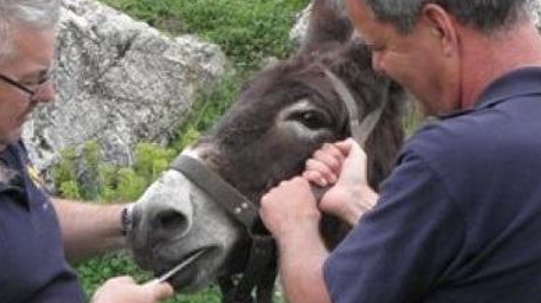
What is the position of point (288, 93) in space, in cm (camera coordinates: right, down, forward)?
(5, -15, 321)

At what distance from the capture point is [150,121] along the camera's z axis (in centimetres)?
847

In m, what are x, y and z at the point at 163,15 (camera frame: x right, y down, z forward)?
(-0.86, -1.09, 10.02)

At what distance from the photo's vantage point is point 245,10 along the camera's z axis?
10.0 metres

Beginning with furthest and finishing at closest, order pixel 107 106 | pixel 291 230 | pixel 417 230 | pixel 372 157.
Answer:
pixel 107 106, pixel 372 157, pixel 291 230, pixel 417 230

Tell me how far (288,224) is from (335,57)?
73 centimetres

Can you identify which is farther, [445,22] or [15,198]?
[15,198]

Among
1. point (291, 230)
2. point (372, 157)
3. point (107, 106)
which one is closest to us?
point (291, 230)

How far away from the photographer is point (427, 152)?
2254 mm

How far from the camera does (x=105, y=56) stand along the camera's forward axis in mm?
8507

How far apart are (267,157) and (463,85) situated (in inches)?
31.2

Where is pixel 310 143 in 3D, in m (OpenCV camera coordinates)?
(0.10, -0.02, 3.16)

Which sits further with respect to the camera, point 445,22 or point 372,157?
point 372,157

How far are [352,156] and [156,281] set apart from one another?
0.53 meters

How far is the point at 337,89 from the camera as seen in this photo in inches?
127

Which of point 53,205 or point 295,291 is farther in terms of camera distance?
point 53,205

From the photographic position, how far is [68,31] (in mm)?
8313

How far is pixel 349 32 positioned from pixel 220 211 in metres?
0.65

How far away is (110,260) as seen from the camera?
711cm

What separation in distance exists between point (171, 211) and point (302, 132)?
404mm

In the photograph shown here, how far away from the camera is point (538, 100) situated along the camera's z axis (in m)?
2.33

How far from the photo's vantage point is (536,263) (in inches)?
88.6

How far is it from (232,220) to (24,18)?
751 mm
